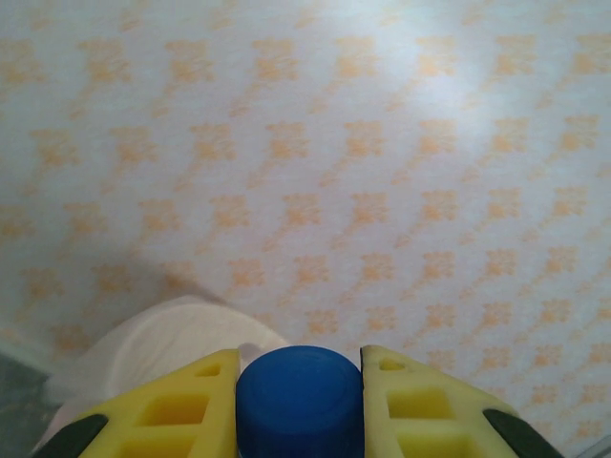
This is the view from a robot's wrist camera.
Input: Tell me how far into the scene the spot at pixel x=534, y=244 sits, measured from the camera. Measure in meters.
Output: 0.549 meters
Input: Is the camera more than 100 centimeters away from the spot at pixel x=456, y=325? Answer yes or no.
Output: no
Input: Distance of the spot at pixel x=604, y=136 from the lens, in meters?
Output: 0.491 meters
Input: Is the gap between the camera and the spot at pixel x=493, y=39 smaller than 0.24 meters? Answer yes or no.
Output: no
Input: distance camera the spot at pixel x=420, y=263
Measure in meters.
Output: 0.550 meters
